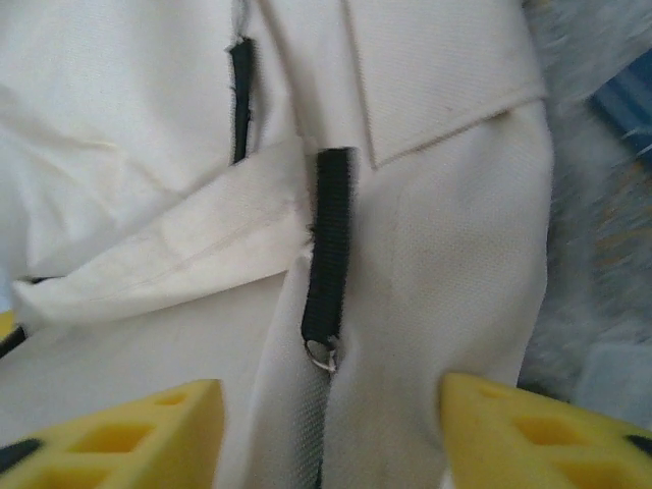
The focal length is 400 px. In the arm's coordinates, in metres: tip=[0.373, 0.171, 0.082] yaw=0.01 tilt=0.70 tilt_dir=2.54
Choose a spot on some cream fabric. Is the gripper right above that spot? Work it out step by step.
Cream fabric: at (449, 71)
Spot straight below the gripper: (331, 395)
Offset right in the image ~ 0.020 m
Offset up in the image ~ 0.077 m
Image right, in the arm's axes = (cos(yaw), sin(yaw)) = (cos(0.01), sin(0.01)) = (1.000, 0.010)
Image up, in the arm's axes = (-sin(yaw), cos(yaw)) = (-0.010, 1.000)
Move = offset right * image right + offset up * image up = 0.020 * (1.000, 0.010) + 0.077 * (-0.010, 1.000) = (0.019, 0.077) m
New position = tip + move = (0.373, 0.171) + (0.019, 0.077) = (0.392, 0.248) m
Length of the move = sqrt(0.019**2 + 0.077**2) = 0.079 m
Lined up (within 0.02 m)? 0.079 >= 0.02, so no
